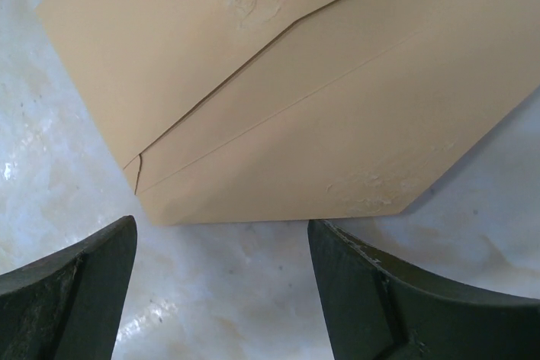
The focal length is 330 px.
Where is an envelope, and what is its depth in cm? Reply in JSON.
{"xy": [288, 106], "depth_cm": 14.2}
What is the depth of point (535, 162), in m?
0.12
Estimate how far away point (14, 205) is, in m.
0.20
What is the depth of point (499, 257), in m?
0.13
